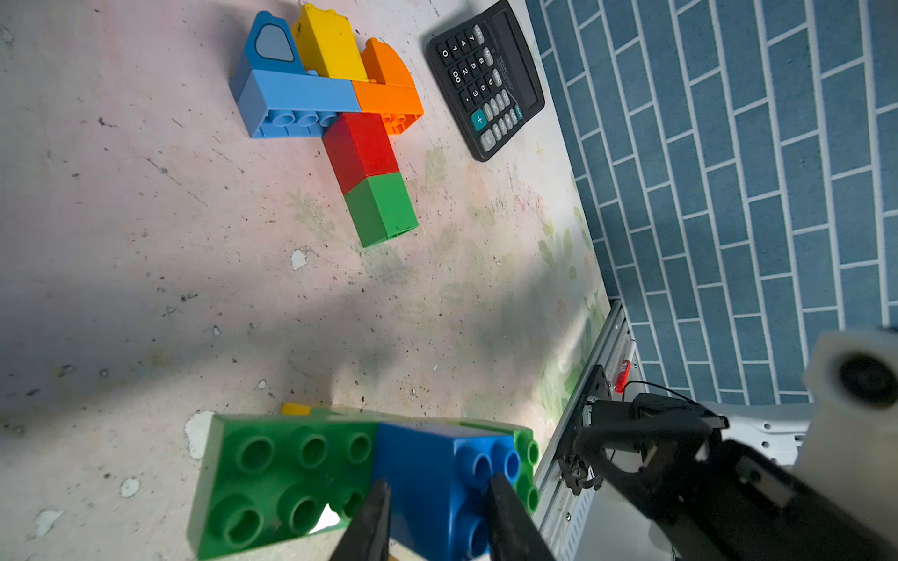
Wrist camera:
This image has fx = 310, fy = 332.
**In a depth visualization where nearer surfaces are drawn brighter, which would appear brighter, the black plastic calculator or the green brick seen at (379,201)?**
the green brick

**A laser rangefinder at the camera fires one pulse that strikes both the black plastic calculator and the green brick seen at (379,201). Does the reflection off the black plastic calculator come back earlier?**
no

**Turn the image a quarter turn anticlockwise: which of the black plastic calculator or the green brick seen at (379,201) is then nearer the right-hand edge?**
the green brick

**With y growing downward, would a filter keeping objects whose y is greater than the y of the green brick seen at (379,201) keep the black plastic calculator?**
no

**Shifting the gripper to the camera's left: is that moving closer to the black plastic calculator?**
no

